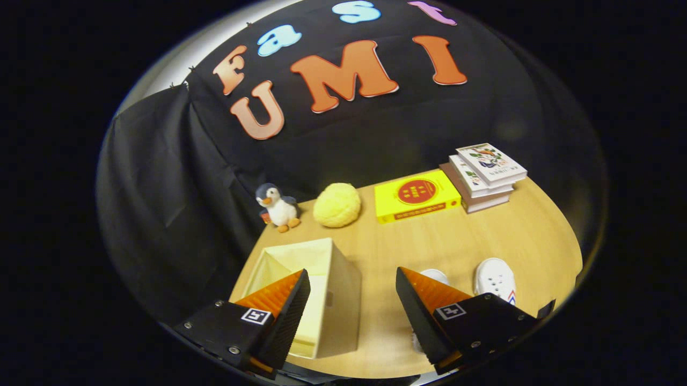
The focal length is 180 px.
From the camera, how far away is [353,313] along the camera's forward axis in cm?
27.2

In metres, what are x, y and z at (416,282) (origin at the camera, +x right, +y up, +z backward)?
(0.051, -0.072, -0.114)

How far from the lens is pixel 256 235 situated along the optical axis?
1003mm

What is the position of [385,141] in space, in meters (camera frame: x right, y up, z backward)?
(0.146, 0.280, -0.691)

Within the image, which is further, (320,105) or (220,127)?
(220,127)

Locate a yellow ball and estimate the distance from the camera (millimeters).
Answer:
(337, 205), 532 millimeters

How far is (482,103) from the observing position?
18.48 inches

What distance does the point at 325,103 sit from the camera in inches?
24.21

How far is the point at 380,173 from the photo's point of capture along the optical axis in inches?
31.08

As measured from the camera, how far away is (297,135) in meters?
0.74

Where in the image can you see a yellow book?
[415, 196]

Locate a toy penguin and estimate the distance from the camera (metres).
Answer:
(278, 207), 0.646 metres

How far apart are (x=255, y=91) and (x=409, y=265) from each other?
100.6 centimetres

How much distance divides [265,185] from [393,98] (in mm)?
631

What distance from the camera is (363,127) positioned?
2.200ft

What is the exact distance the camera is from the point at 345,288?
0.29m

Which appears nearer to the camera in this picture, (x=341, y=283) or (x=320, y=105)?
(x=341, y=283)

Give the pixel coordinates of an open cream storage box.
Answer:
(322, 292)

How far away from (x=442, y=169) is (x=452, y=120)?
0.843ft

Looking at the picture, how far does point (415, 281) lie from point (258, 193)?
643 mm
